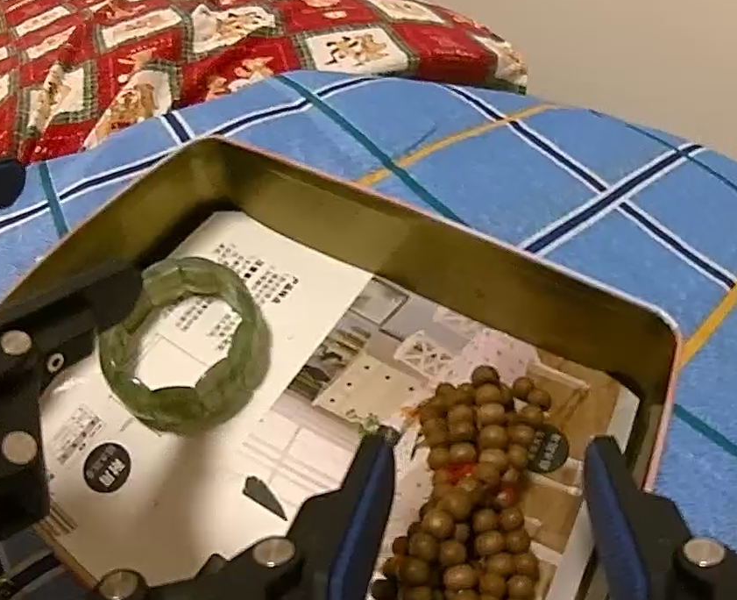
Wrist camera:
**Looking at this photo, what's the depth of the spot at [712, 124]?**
1010 mm

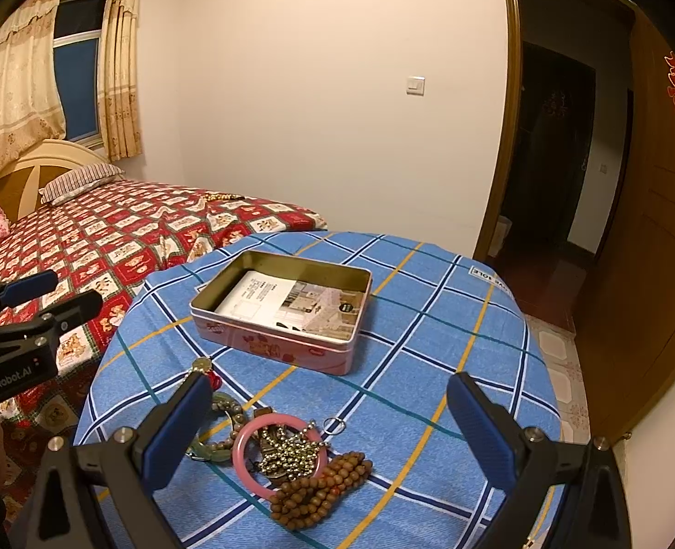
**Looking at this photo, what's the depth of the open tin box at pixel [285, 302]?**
385 mm

